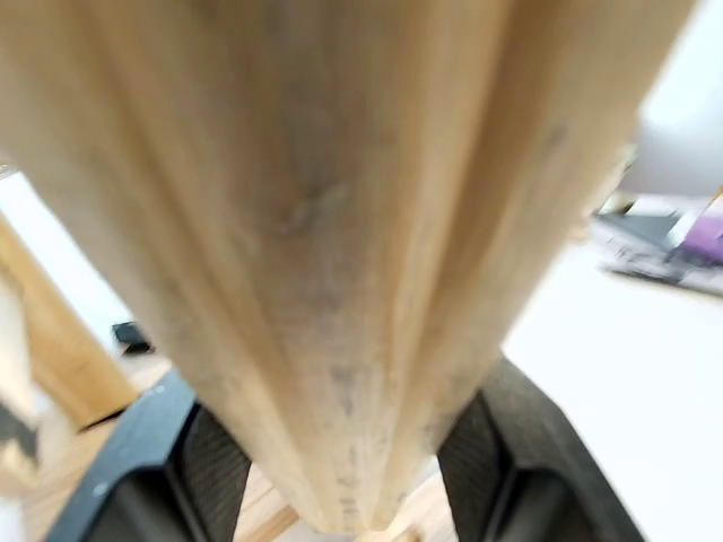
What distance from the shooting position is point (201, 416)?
0.203ft

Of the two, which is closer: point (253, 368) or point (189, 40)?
point (189, 40)

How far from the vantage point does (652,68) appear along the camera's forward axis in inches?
1.40

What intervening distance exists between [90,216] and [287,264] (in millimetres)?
24

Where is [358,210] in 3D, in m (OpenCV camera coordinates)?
(0.001, -0.009, 0.040)

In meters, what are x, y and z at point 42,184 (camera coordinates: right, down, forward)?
(-0.036, -0.012, 0.039)

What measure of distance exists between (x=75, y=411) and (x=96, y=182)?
0.873 feet

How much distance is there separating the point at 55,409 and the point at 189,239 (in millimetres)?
280

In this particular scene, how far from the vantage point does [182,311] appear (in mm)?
50

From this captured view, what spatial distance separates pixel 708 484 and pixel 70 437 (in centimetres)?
46.6

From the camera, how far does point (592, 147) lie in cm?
3.9

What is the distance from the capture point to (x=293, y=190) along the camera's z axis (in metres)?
0.038

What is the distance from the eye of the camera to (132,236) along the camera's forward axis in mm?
42

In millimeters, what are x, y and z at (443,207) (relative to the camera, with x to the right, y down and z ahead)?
(11, -11, 43)

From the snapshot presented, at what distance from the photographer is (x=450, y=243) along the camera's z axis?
0.152ft

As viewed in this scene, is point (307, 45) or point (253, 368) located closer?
point (307, 45)

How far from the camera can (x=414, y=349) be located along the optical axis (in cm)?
5.6

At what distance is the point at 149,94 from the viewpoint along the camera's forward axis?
3.5 cm
